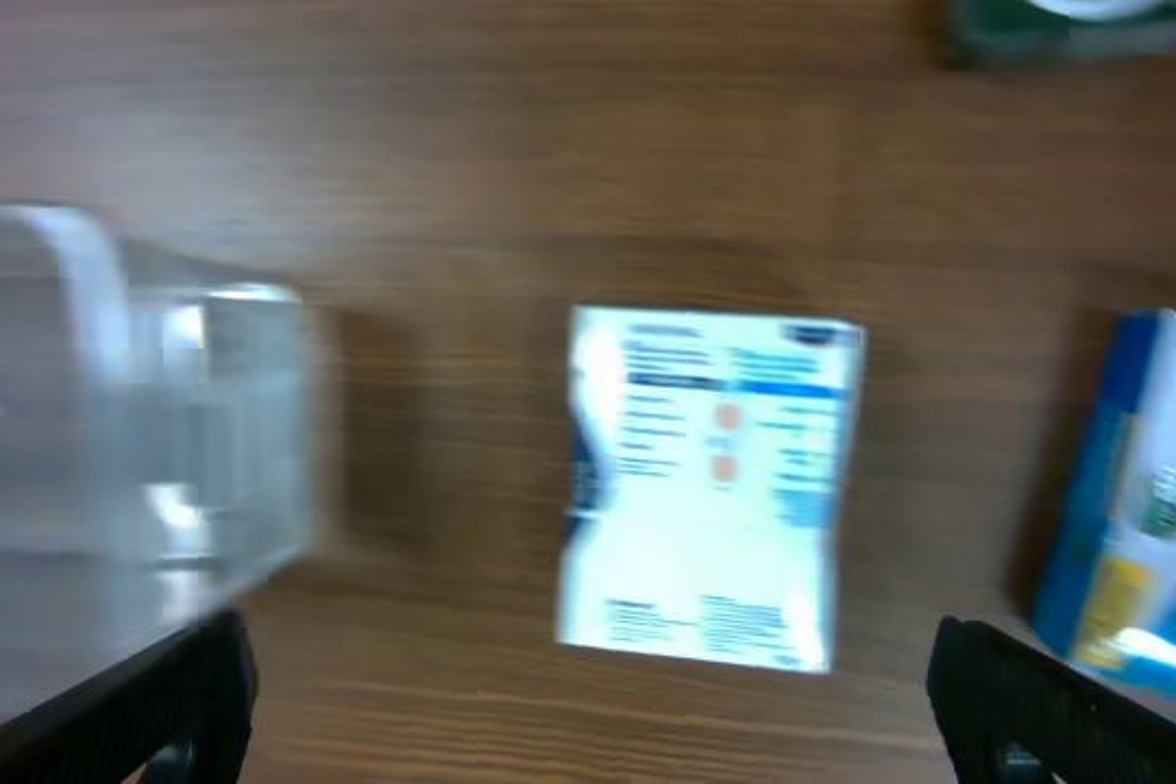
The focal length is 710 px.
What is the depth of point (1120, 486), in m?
0.211
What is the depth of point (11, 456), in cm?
29.2
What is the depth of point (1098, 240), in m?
0.227
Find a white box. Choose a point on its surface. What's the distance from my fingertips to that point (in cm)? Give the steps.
Where the fingertips would meet: at (608, 649), depth ~ 9.5 cm
White box: at (708, 484), depth ~ 21.0 cm
Forward = object depth - fingertip depth = 21.0 - 9.5 = 11.5 cm
Right of the fingertips ~ 3.0 cm
Down from the fingertips ~ -0.7 cm
Distance = sqrt(forward**2 + right**2 + down**2) = sqrt(11.5**2 + 3.0**2 + (-0.7)**2) = 11.9 cm
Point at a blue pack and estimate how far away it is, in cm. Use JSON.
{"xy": [1170, 523], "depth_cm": 20.5}
